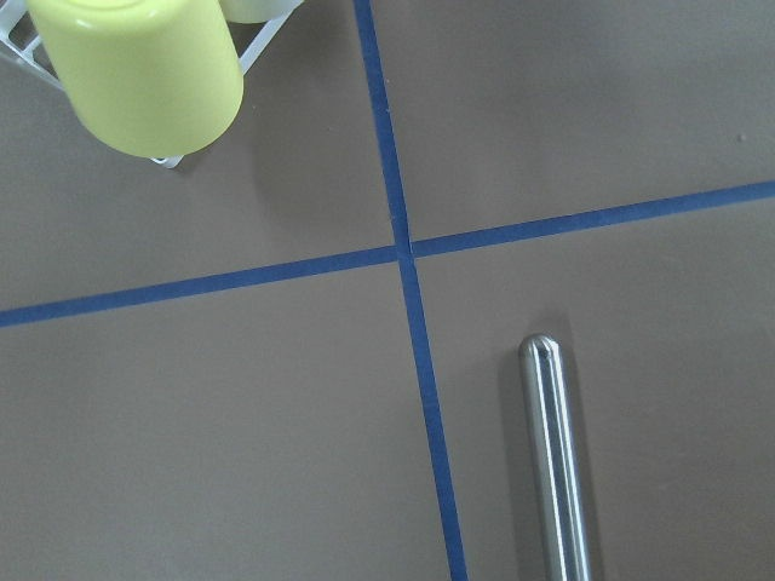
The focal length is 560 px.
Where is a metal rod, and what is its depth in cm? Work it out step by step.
Location: (566, 553)
Endpoints: (534, 461), (574, 456)
Size in the image = sqrt((574 - 534)^2 + (461 - 456)^2) = 40 px
Actual size ≈ 2.3 cm
Distance = focal length * actual size / size in the image = 560 * 2.3 / 40 = 32.2 cm
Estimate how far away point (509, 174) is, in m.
0.328
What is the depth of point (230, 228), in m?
0.330
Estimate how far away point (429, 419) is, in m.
0.329
